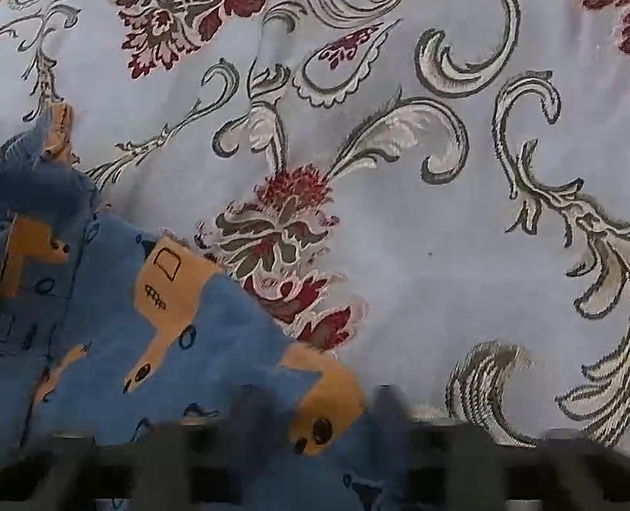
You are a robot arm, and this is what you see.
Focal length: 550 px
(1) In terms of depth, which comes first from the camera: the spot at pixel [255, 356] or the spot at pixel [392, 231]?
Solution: the spot at pixel [255, 356]
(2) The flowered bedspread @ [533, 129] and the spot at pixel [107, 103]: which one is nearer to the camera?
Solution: the flowered bedspread @ [533, 129]
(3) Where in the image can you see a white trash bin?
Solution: white trash bin not found
